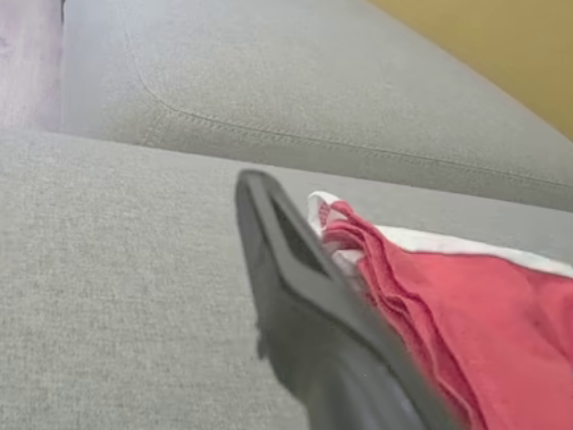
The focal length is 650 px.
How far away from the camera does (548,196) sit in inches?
29.35

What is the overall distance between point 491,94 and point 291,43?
0.930 feet

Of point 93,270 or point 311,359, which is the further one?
point 93,270

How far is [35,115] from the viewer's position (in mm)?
1179

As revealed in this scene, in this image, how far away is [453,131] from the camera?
721 mm

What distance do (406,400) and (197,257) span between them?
236mm

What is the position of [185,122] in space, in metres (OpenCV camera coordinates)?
(-0.090, -0.084, 0.589)

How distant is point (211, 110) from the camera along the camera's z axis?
0.602 metres

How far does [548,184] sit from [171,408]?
0.608 meters

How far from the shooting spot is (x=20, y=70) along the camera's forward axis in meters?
1.328

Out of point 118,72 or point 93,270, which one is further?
point 118,72

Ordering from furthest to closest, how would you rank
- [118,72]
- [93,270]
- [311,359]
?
1. [118,72]
2. [93,270]
3. [311,359]

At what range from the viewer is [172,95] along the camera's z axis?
0.604m

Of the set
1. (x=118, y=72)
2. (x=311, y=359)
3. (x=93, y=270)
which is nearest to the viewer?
(x=311, y=359)

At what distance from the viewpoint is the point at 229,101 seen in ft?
2.019

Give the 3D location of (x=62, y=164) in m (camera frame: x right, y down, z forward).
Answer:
(-0.123, -0.027, 0.349)

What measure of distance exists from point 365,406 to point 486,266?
0.844 feet

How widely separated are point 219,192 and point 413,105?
39.9 centimetres

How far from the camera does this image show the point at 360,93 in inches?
27.78

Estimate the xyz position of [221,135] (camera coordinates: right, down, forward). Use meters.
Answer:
(-0.058, -0.072, 0.595)

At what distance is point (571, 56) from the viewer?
93.5cm

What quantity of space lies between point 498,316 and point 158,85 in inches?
16.43
